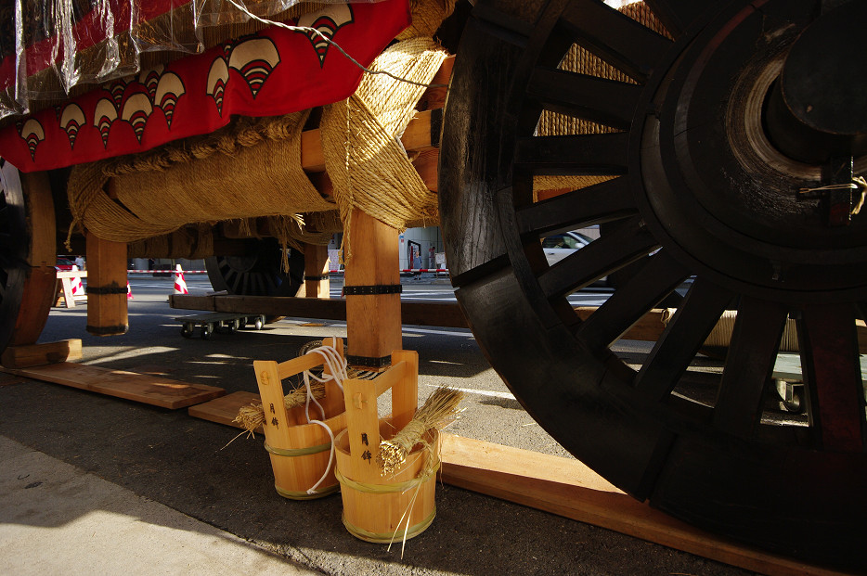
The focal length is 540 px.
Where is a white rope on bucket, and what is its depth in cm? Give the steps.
Position in the image: (337, 377)
Edge pixels: (313, 492), (329, 346)
Size in pixels = √((329 − 313)² + (492 − 346)²) = 147 px
True size ≈ 40.1 cm
Depth = focal length × true size ÷ size in pixels = 540 × 40.1 ÷ 147 = 147.3 cm
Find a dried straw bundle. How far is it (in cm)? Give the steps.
Position in the image: (290, 400)
Edge pixels: (233, 421), (324, 386)
Size in pixels = √((324 − 233)² + (421 − 386)²) = 97 px
True size ≈ 25.8 cm
Depth = focal length × true size ÷ size in pixels = 540 × 25.8 ÷ 97 = 143.6 cm
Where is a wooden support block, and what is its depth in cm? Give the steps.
Position in the image: (372, 275)
Edge pixels: (370, 216), (372, 366)
Size in pixels = √((372 − 370)² + (366 − 216)²) = 150 px
True size ≈ 47.1 cm
Depth = focal length × true size ÷ size in pixels = 540 × 47.1 ÷ 150 = 169.6 cm
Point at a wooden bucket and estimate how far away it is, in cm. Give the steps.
Position in the image: (359, 456)
Edge pixels: (387, 542), (393, 352)
Size in pixels = √((393 − 387)² + (542 − 352)²) = 190 px
True size ≈ 41.1 cm
Depth = focal length × true size ÷ size in pixels = 540 × 41.1 ÷ 190 = 116.8 cm
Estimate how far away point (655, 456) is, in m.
1.024
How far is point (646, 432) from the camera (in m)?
1.027
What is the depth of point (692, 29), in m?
0.990
